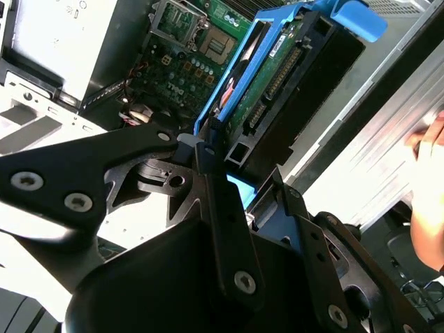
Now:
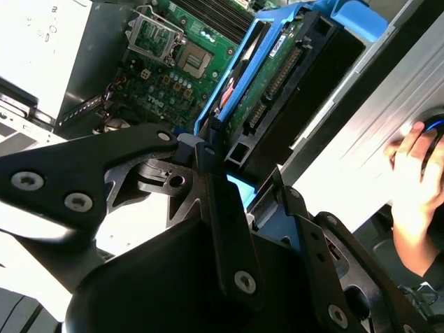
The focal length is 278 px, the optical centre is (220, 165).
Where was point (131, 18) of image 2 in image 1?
[154, 0]
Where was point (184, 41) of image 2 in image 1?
[207, 25]
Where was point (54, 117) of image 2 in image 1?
[80, 99]
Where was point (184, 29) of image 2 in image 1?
[208, 13]
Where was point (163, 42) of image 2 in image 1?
[186, 26]
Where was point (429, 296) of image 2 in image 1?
[436, 294]
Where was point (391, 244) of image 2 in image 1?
[406, 238]
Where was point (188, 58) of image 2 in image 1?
[210, 43]
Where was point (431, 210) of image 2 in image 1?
out of view
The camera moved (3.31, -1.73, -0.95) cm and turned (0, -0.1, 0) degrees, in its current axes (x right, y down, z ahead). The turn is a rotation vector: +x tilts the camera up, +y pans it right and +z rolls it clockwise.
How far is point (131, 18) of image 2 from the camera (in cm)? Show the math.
Match in image 1: (154, 0)
Lens distortion: small
Corrected for the turn = (154, 0) rotated by (0, 0.1, 0) degrees = (155, 0)
Parallax in x = 155 − 131 = 24 px
Pixels from centre = 155 − 220 = -65 px
Depth = (focal length × move right − pixels from centre × move ahead) ÷ parallax = (278 × 3.31 − (-65) × (-0.95)) ÷ 24 = (920.18 − 61.75) ÷ 24 = 858.43 ÷ 24 = 35.8 cm
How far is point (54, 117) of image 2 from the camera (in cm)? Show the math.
Match in image 1: (80, 99)
Lens distortion: small
Corrected for the turn = (80, 99) rotated by (0, 0.1, 0) degrees = (81, 99)
Parallax in x = 81 − 54 = 27 px
Pixels from centre = 81 − 220 = -139 px
Depth = (focal length × move right − pixels from centre × move ahead) ÷ parallax = (278 × 3.31 − (-139) × (-0.95)) ÷ 27 = (920.18 − 132.05) ÷ 27 = 788.13 ÷ 27 = 29.2 cm
